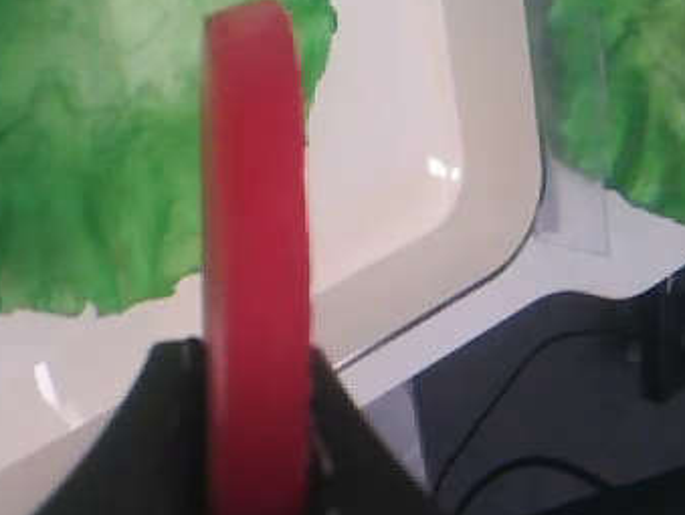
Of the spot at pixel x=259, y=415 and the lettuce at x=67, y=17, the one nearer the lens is the spot at pixel x=259, y=415.
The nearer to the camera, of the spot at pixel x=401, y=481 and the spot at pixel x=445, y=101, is the spot at pixel x=401, y=481.
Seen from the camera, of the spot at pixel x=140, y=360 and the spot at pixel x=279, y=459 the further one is the spot at pixel x=140, y=360.
